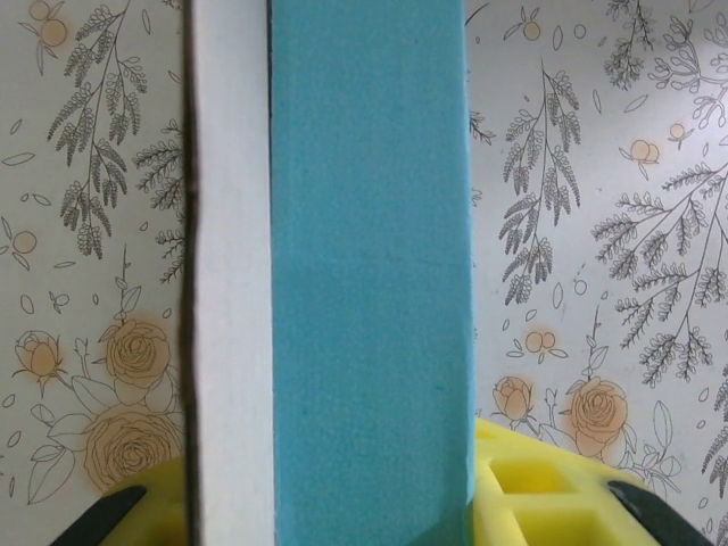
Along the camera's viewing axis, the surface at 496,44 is 7.8 in out.
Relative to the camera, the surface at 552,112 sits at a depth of 7.8 in.
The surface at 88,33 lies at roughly 7.4 in from the camera.
